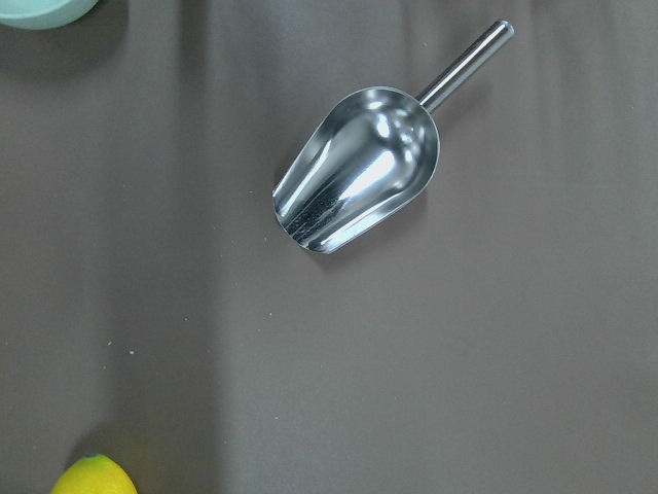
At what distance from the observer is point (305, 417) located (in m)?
0.40

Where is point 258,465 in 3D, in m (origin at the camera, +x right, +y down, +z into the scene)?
(-0.059, 0.182, 0.392)

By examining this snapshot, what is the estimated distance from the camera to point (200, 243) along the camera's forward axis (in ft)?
1.31

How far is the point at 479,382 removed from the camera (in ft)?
1.34

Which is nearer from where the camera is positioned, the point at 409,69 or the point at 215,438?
the point at 215,438

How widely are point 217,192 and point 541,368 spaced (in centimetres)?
31.8

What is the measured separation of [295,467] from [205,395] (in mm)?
96

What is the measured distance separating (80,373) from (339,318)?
8.49 inches

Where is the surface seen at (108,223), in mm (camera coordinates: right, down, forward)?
(-184, -18, 394)

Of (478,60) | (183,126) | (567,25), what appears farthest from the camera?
(567,25)

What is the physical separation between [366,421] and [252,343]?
117 mm

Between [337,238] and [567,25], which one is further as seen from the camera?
[567,25]

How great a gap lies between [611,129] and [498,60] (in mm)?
120

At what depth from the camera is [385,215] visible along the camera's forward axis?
38.3 centimetres

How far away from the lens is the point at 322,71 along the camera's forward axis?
1.357 feet

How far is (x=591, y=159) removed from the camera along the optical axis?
42.7 cm

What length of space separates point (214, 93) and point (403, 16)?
18.0 cm

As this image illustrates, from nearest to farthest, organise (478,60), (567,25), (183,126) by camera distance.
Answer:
(478,60) < (183,126) < (567,25)

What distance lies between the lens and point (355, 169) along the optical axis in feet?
1.26

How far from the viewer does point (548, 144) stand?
0.42 m

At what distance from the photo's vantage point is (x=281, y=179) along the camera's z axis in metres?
0.39

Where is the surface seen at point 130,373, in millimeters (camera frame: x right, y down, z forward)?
(-164, 104, 389)

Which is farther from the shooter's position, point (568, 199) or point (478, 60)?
point (568, 199)
